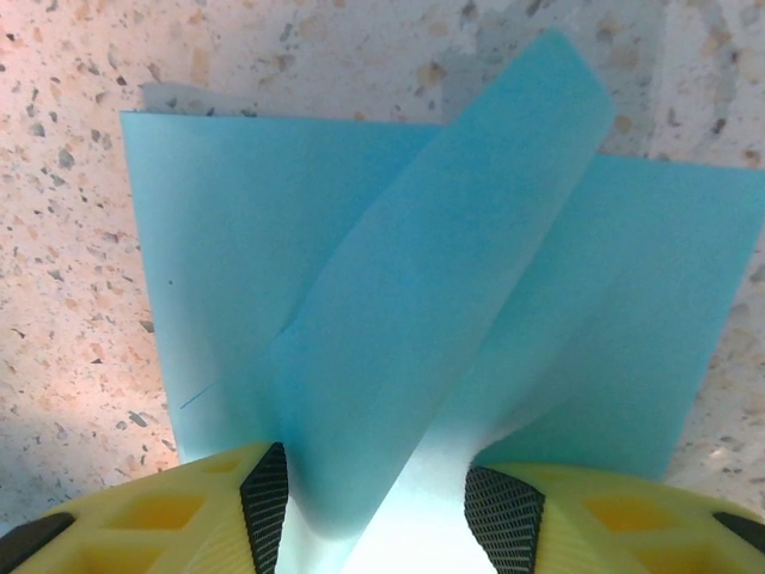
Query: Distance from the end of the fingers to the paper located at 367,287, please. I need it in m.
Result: The fingertips are 0.039m from the paper located at 367,287.
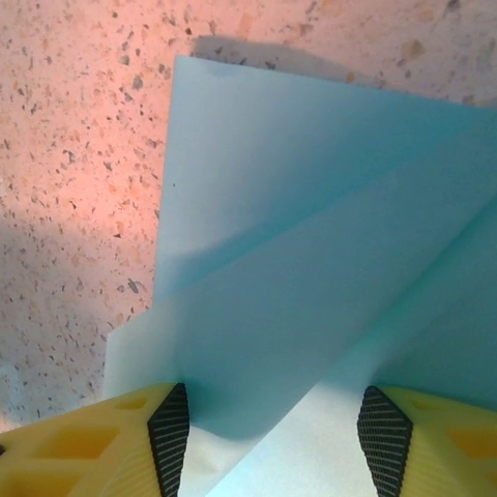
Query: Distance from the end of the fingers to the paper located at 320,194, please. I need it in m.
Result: The fingertips are 0.048m from the paper located at 320,194.
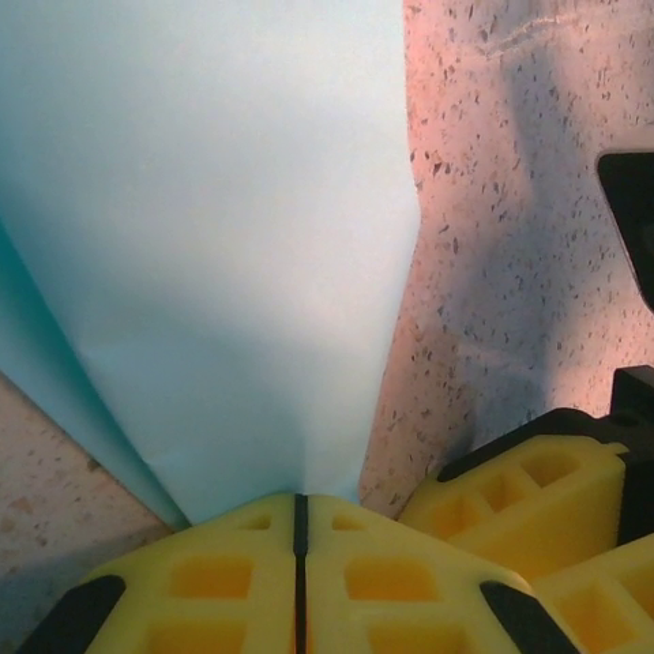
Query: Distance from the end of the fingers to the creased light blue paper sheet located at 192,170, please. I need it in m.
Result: The fingertips are 0.061m from the creased light blue paper sheet located at 192,170.
